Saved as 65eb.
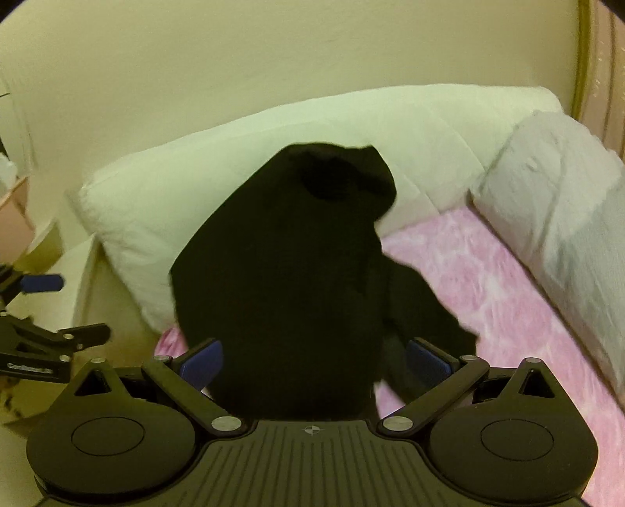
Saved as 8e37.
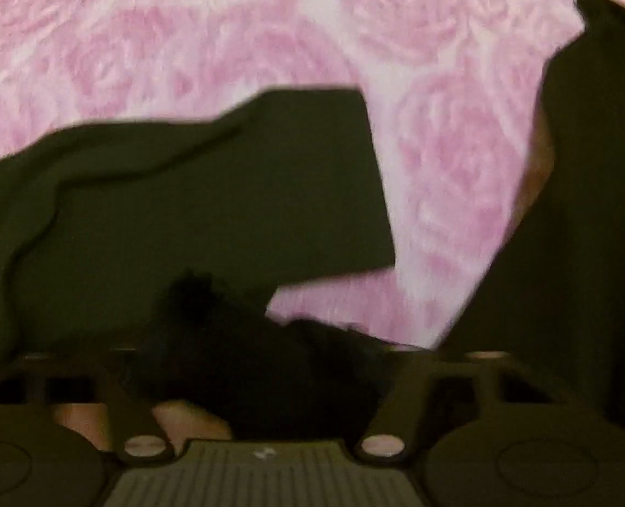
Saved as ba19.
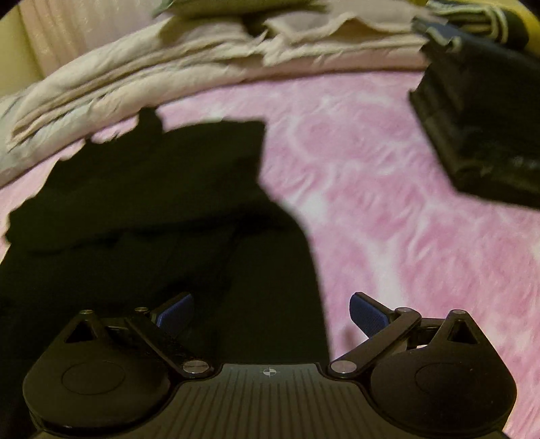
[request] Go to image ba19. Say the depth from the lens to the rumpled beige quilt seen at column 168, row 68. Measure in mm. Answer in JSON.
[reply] {"result_mm": 389}
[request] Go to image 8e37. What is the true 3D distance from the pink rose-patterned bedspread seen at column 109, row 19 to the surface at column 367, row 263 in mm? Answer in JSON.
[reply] {"result_mm": 229}
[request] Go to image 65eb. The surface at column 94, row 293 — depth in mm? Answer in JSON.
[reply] {"result_mm": 434}
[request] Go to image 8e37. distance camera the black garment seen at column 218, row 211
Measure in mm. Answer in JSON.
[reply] {"result_mm": 202}
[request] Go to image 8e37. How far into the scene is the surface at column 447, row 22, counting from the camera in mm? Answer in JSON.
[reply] {"result_mm": 286}
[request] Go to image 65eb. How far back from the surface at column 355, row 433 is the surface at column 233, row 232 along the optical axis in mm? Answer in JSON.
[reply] {"result_mm": 321}
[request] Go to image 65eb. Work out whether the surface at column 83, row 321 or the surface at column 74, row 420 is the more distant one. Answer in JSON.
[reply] {"result": "surface at column 83, row 321"}
